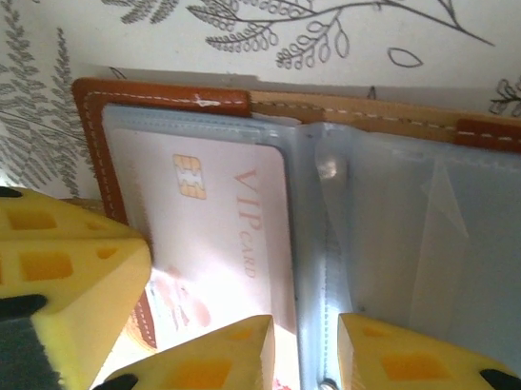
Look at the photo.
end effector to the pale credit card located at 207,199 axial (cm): 1.3
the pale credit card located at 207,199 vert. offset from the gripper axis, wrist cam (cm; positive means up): 3.1
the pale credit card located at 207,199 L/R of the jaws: left
